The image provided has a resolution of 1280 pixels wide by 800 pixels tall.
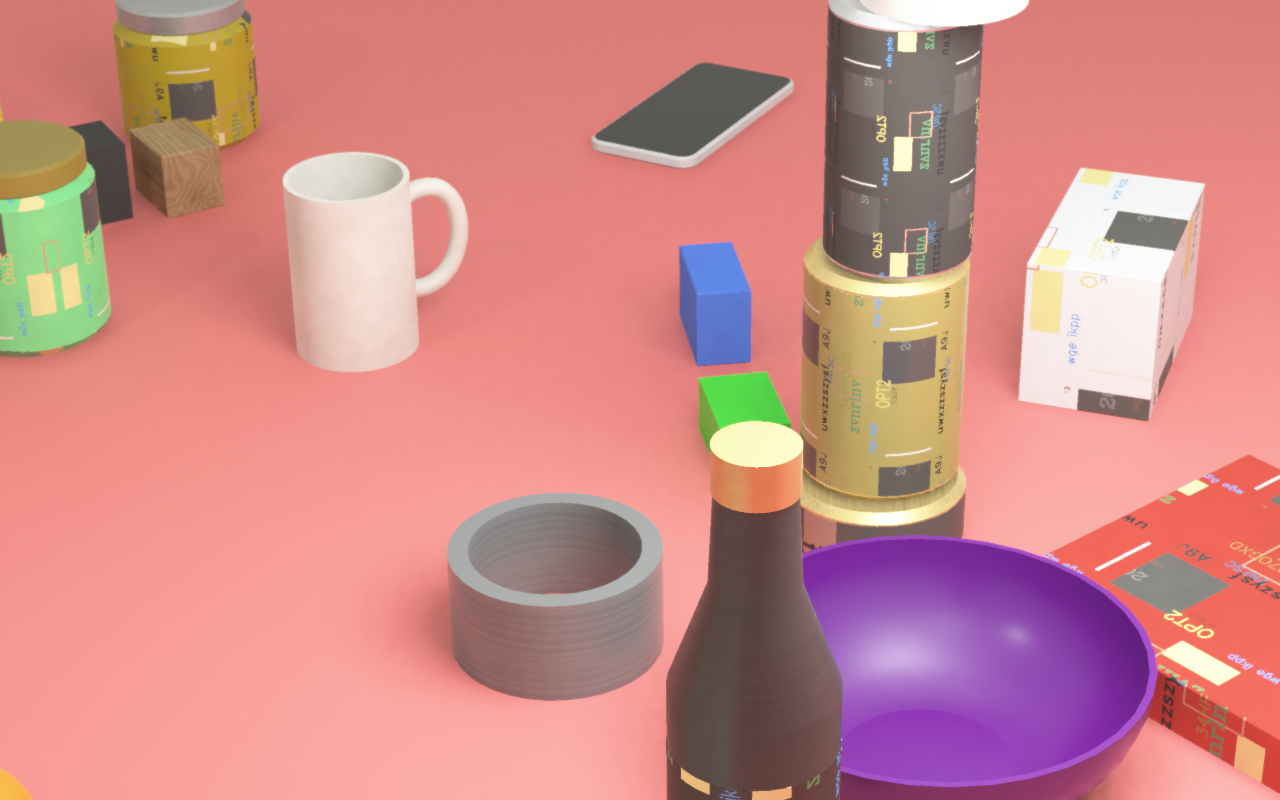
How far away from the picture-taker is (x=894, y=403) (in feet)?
3.82

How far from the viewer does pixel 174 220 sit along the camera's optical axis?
1558 mm

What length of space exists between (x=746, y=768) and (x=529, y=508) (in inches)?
12.65

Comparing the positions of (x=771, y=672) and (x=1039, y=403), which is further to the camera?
(x=1039, y=403)

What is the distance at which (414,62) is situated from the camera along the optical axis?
1781 mm

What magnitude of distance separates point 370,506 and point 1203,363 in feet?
1.48

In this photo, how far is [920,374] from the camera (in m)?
1.16

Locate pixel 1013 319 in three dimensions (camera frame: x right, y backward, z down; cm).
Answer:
(20.4, -143.0, -4.4)

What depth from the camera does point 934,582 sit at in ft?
3.69

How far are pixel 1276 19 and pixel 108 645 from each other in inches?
40.51

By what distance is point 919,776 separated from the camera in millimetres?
1061

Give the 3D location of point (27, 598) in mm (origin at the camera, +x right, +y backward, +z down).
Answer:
(-280, -1195, 91)

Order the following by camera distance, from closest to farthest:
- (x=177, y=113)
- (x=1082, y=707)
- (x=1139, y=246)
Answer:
(x=1082, y=707)
(x=1139, y=246)
(x=177, y=113)

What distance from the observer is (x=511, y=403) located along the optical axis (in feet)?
4.44

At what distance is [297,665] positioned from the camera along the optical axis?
114.4cm

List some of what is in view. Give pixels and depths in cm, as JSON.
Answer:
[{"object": "box", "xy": [1110, 293], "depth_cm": 130.1}]

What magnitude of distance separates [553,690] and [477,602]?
0.05 meters

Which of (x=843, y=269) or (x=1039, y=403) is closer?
(x=843, y=269)
